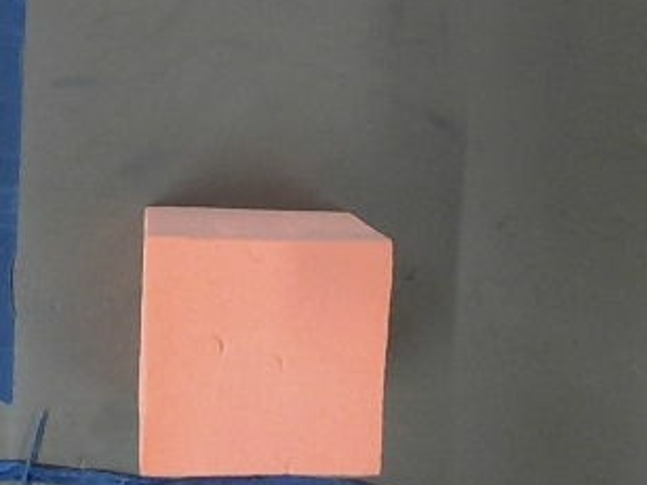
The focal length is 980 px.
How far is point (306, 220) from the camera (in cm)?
27.4
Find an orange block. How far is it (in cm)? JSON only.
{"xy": [266, 304], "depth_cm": 23.8}
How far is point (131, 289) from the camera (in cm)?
29.6
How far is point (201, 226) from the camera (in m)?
0.257
